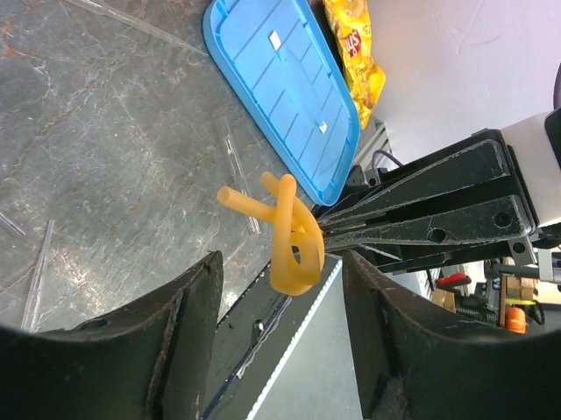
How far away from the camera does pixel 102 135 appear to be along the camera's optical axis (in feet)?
0.939

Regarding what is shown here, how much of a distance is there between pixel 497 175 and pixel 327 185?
398mm

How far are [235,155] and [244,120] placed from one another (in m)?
0.050

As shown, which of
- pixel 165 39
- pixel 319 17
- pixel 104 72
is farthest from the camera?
pixel 319 17

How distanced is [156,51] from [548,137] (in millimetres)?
328

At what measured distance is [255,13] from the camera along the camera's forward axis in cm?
44.5

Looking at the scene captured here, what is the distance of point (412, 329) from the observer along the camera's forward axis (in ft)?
0.218

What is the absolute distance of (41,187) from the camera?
0.815ft

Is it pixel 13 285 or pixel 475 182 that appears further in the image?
pixel 13 285

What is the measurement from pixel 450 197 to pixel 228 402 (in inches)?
12.89

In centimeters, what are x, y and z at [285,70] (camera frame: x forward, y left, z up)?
(49.3, 0.1, 20.3)

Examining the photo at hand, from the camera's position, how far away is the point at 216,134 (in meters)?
0.390

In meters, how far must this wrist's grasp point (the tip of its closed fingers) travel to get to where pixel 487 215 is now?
0.113

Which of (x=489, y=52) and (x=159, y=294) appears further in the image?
(x=489, y=52)

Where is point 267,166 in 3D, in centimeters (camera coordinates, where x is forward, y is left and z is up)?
(46.2, 2.4, 6.0)

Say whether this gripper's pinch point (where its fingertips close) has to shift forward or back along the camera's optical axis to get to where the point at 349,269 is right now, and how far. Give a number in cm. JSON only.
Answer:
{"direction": "back", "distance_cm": 2.0}

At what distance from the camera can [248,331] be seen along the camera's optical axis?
411 mm

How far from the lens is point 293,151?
0.500 meters

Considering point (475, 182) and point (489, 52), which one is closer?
point (475, 182)

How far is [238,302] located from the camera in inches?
15.86

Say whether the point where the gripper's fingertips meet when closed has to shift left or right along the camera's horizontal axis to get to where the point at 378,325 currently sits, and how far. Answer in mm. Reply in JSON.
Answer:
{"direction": "right", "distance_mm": 26}

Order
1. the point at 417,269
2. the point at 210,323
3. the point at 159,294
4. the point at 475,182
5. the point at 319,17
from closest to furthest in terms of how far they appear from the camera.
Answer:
the point at 159,294 < the point at 210,323 < the point at 475,182 < the point at 417,269 < the point at 319,17

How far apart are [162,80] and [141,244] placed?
0.161m

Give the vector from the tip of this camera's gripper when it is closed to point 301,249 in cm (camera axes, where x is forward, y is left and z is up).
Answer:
(0.5, -0.9, 0.2)

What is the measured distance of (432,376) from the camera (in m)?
0.058

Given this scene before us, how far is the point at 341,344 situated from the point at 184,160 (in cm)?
42.2

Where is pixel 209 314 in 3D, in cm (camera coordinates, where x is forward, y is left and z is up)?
(12.0, 2.7, -3.6)
